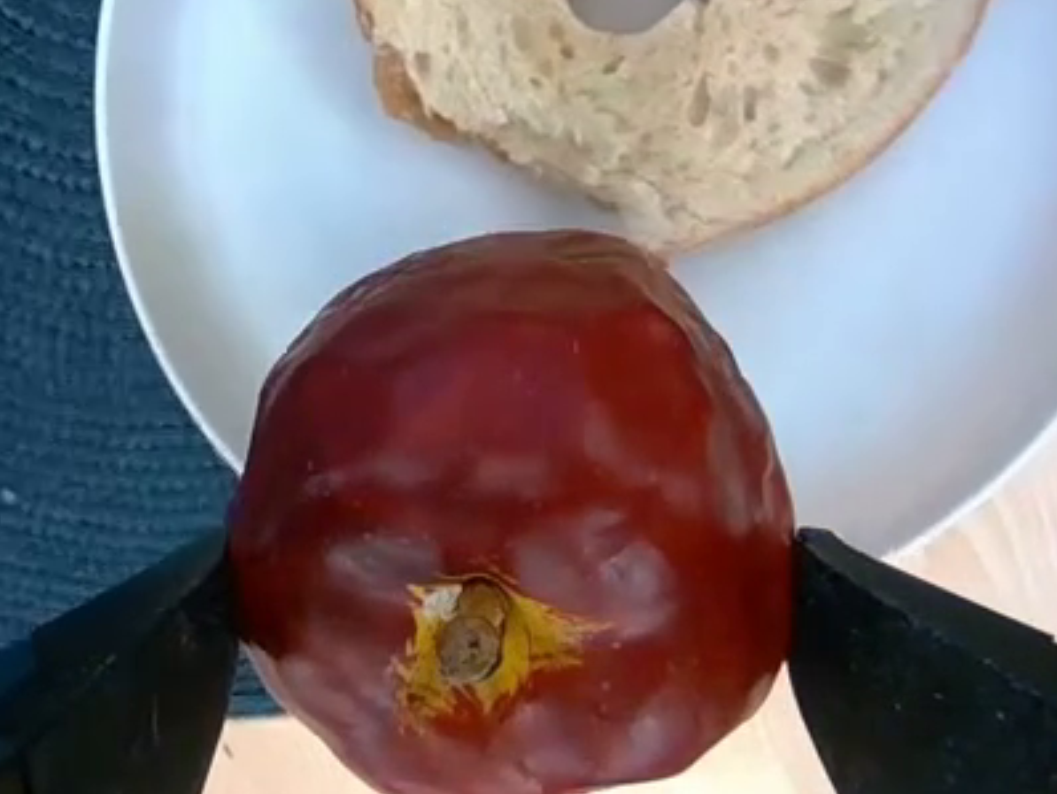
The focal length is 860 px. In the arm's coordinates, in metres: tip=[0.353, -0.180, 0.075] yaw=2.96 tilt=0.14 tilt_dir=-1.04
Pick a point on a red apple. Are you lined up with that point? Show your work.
Red apple: pixel (511, 513)
Spot straight below the gripper: (501, 567)
Gap right in the image ≈ 0.001 m
Gap up in the image ≈ 0.015 m
Image right, in the arm's axes = (cos(yaw), sin(yaw)) = (cos(2.96), sin(2.96)) = (-0.984, 0.181)
Image up, in the arm's axes = (-sin(yaw), cos(yaw)) = (-0.181, -0.984)
Move = gap right × image right + gap up × image up = 0.001 × (-0.984, 0.181) + 0.015 × (-0.181, -0.984) = (-0.004, -0.015) m
Target = tip + move = (0.353, -0.180) + (-0.004, -0.015) = (0.349, -0.195) m
Distance to move = √((-0.004)² + (-0.015)²) = 0.016 m
Lined up (within 0.02 m)? 0.016 < 0.02, so yes
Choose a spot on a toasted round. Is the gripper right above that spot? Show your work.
Toasted round: pixel (707, 62)
Spot straight below the gripper: (501, 567)
Gap right in the image ≈ 0.032 m
Gap up in the image ≈ 0.068 m
Image right, in the arm's axes = (cos(yaw), sin(yaw)) = (cos(2.96), sin(2.96)) = (-0.984, 0.181)
Image up, in the arm's axes = (-sin(yaw), cos(yaw)) = (-0.181, -0.984)
Move = gap right × image right + gap up × image up = 0.032 × (-0.984, 0.181) + 0.068 × (-0.181, -0.984) = (-0.044, -0.061) m
Target = tip + move = (0.353, -0.180) + (-0.044, -0.061) = (0.309, -0.241) m
Distance to move = √((-0.044)² + (-0.061)²) = 0.075 m
Lined up (within 0.02 m)? 0.075 ≥ 0.02, so no
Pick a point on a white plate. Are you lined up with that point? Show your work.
White plate: pixel (1002, 327)
Spot straight below the gripper: (501, 567)
Gap right in the image ≈ 0.094 m
Gap up in the image ≈ 0.022 m
Image right, in the arm's axes = (cos(yaw), sin(yaw)) = (cos(2.96), sin(2.96)) = (-0.984, 0.181)
Image up, in the arm's axes = (-sin(yaw), cos(yaw)) = (-0.181, -0.984)
Move = gap right × image right + gap up × image up = 0.094 × (-0.984, 0.181) + 0.022 × (-0.181, -0.984) = (-0.096, -0.005) m
Target = tip + move = (0.353, -0.180) + (-0.096, -0.005) = (0.257, -0.185) m
Distance to move = √((-0.096)² + (-0.005)²) = 0.096 m
Lined up (within 0.02 m)? 0.096 ≥ 0.02, so no
